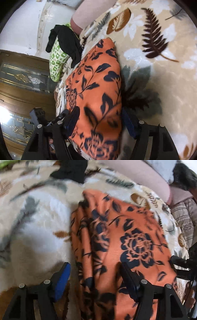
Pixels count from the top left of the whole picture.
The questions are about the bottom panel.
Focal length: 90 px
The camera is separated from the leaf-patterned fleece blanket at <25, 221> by 9.8 cm.
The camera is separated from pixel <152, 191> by 49.1 cm.
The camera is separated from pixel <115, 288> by 9.1 cm.
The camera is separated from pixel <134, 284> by 7.2 cm.
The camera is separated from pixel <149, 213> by 21.1 cm.
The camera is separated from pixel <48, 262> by 10.7 cm.
